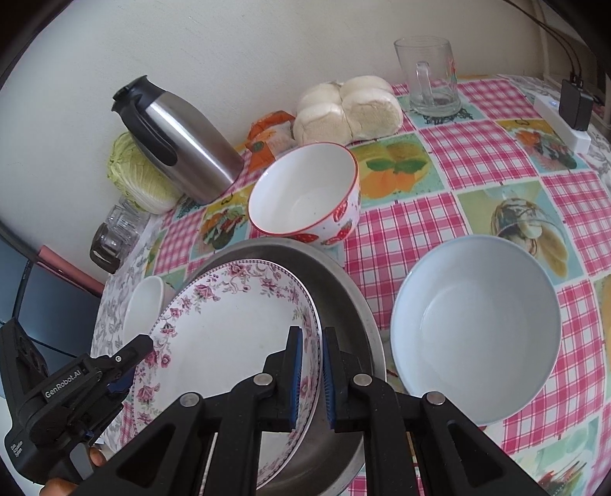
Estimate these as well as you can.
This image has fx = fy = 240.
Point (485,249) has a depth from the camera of 12.3 centimetres.
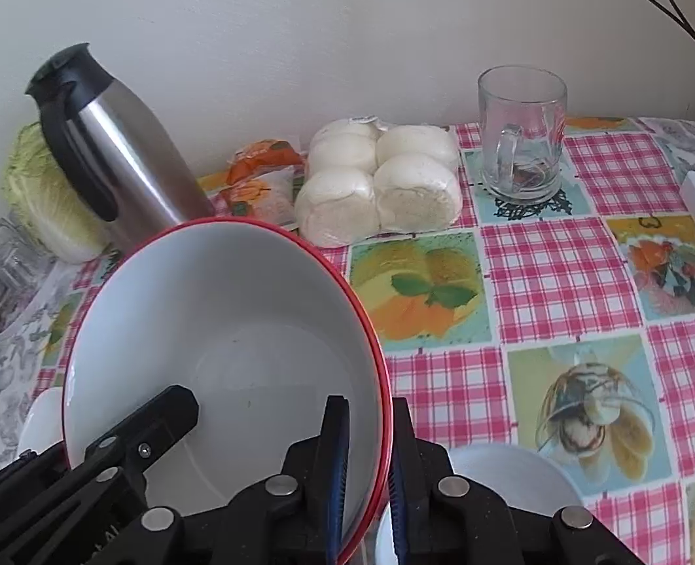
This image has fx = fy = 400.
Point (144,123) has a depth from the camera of 35.8 centimetres.
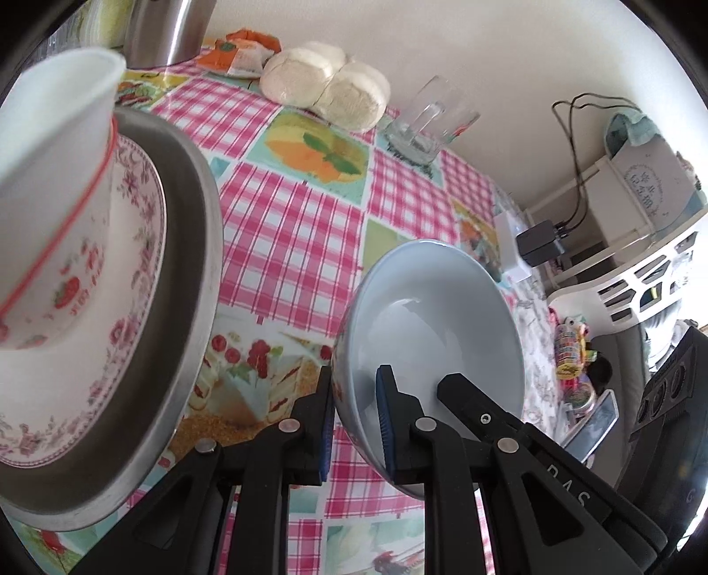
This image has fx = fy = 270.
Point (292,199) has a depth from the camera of 20.7 centimetres.
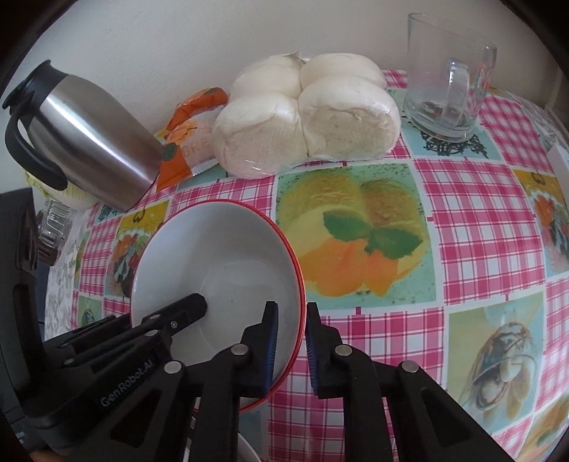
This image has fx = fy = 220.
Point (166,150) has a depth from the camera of 18.8 centimetres.
